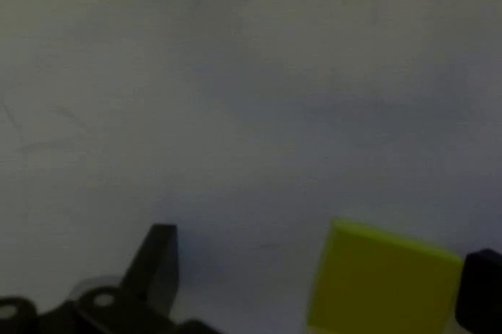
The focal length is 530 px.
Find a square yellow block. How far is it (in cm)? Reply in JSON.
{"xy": [388, 288], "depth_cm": 13.9}
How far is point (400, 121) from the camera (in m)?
0.145
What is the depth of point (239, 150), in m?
0.152
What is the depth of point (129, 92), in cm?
15.5
